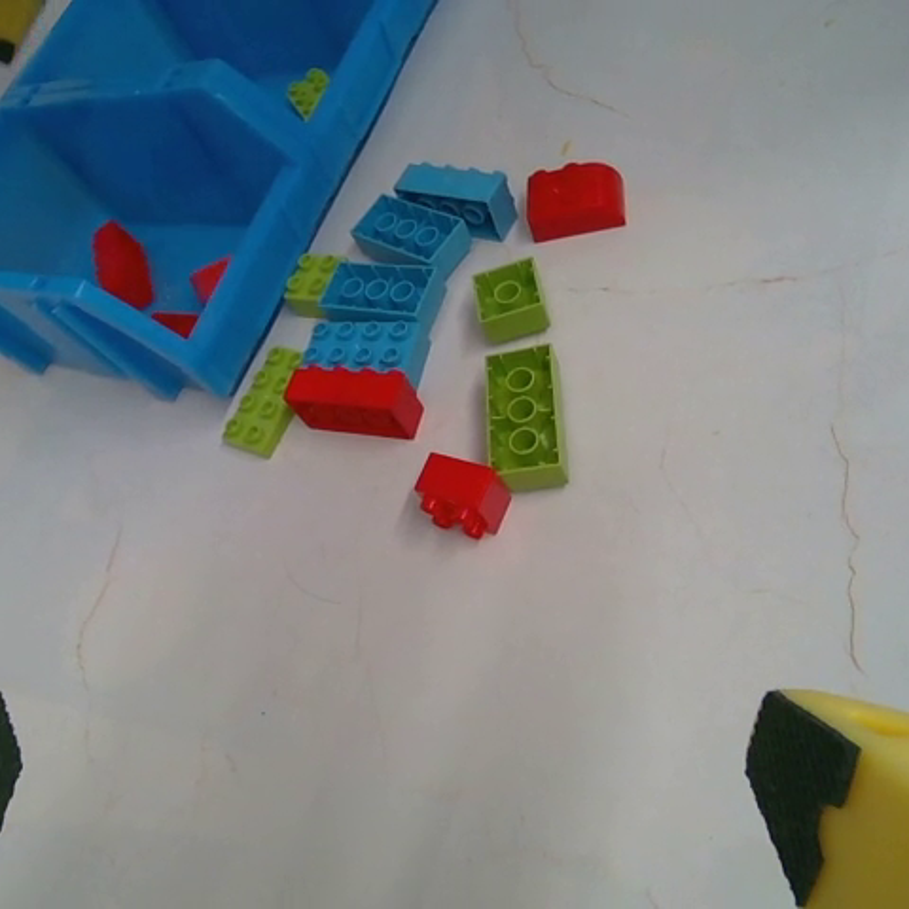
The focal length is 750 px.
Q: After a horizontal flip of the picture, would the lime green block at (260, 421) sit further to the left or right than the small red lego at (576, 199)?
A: right
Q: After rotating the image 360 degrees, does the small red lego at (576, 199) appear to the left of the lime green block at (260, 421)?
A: no
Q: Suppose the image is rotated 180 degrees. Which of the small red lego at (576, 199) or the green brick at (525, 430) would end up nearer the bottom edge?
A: the small red lego
